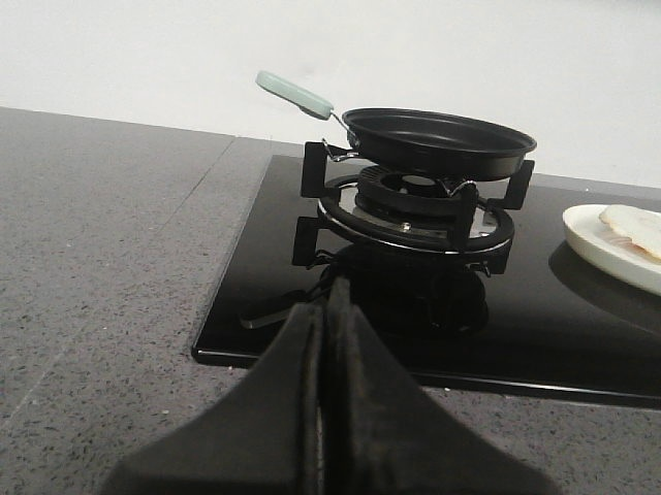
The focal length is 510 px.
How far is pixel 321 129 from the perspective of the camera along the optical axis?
72.1 centimetres

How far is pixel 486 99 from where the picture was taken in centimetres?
70.8

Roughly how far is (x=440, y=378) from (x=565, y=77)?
23.04 inches

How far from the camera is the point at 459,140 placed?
0.497m

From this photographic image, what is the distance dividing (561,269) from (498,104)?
0.371 meters

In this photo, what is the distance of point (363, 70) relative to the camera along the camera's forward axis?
2.265 feet

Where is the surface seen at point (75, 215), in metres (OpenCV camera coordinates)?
(-0.197, -0.009, 0.397)

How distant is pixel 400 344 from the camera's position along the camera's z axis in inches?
10.94

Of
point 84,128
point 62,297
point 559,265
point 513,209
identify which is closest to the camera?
point 62,297

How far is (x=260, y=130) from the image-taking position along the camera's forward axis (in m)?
0.721

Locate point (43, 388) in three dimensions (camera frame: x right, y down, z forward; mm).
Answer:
(-124, 70, 222)

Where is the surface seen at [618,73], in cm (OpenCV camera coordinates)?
(39.0, -20.8, 69.8)

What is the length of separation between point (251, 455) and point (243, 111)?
685 mm

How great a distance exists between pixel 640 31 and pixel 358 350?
0.764 metres

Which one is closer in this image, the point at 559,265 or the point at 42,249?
the point at 42,249

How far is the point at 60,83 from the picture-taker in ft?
2.268

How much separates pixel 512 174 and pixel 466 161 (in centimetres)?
6.4

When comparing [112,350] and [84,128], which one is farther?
[84,128]

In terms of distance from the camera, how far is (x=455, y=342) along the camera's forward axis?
287mm

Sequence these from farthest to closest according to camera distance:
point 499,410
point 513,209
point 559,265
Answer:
point 513,209 → point 559,265 → point 499,410

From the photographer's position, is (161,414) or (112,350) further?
(112,350)

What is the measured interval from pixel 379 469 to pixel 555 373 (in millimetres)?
246

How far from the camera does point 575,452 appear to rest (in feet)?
0.749
